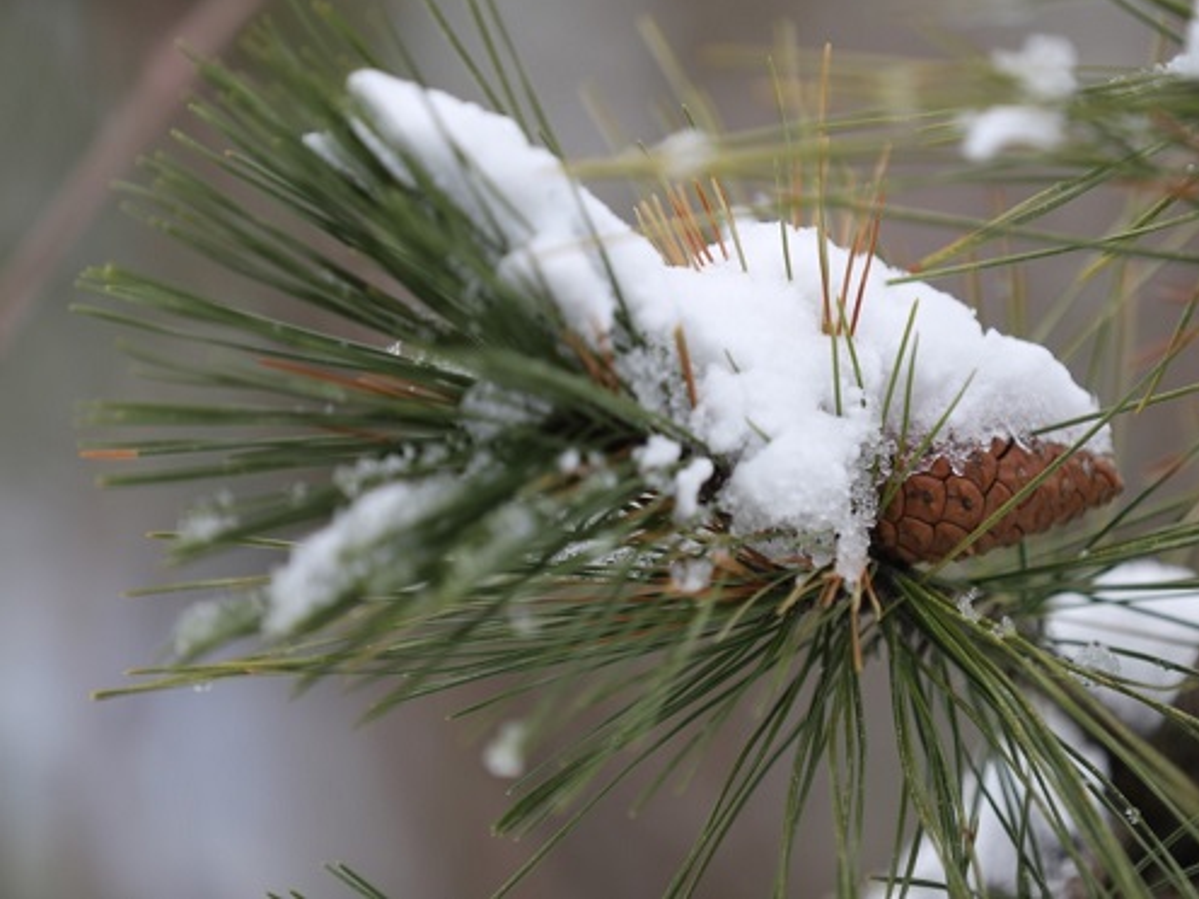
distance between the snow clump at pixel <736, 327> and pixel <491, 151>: 6.7 centimeters
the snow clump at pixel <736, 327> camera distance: 41.6 centimeters
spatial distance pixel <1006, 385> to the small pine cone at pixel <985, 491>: 2.4 centimeters
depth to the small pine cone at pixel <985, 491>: 43.0 centimeters
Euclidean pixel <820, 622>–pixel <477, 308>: 9.8 centimeters
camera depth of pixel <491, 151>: 37.5 centimeters
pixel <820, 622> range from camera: 41.9 centimeters
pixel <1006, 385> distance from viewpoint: 43.9 centimeters
